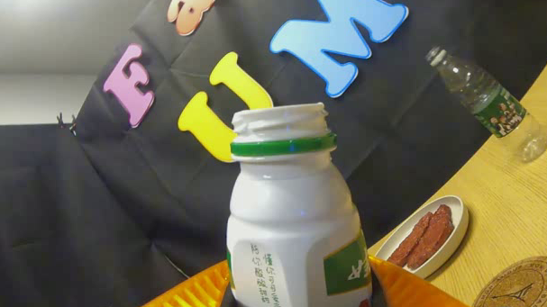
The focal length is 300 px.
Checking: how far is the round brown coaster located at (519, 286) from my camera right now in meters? 0.14 m
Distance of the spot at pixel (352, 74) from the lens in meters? 0.74 m
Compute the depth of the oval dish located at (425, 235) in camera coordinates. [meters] 0.33 m
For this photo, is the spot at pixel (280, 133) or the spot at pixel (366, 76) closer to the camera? The spot at pixel (280, 133)
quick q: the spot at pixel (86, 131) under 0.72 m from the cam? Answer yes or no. No
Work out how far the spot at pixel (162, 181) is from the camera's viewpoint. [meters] 1.04 m
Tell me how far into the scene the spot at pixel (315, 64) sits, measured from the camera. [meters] 0.78 m
